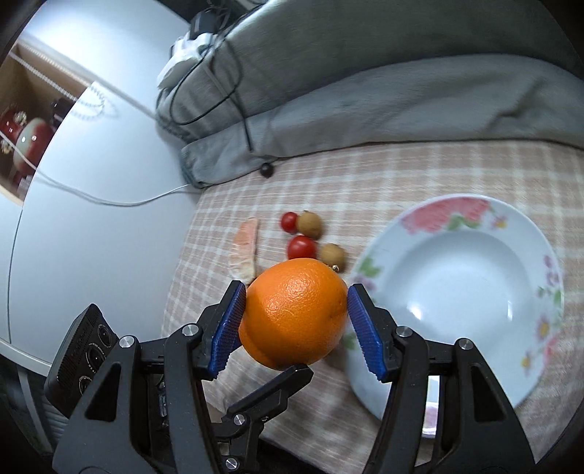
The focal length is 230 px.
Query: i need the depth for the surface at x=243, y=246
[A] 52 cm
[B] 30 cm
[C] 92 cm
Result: B
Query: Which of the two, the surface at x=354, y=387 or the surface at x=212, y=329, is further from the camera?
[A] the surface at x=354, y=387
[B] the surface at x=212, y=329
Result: A
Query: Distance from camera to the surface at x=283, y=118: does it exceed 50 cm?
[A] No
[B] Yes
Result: A
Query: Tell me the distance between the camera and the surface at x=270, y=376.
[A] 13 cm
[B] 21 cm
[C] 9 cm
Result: B
